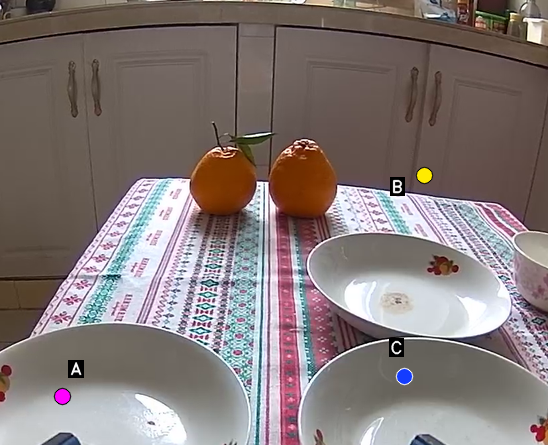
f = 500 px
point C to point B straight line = 42 inches.
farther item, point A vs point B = Point B.
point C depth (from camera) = 12 inches.
